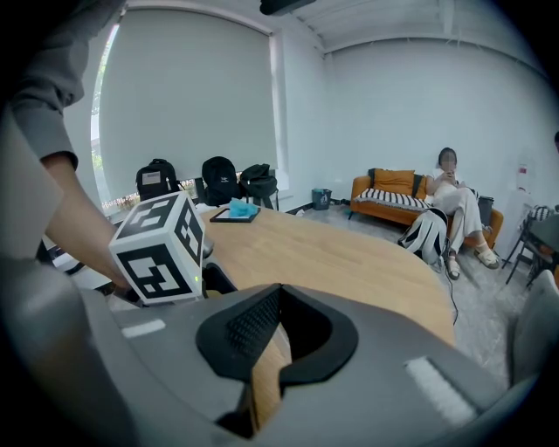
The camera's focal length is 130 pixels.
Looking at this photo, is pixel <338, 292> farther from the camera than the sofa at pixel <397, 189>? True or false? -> false
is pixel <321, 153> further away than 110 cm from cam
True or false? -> true
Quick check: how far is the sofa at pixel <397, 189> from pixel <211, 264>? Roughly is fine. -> 198 cm
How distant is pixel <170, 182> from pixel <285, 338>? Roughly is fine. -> 109 cm
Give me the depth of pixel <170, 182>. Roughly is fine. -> 74 cm
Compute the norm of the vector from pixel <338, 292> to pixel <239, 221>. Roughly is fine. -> 45 cm
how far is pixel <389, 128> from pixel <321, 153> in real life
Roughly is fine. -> 107 cm
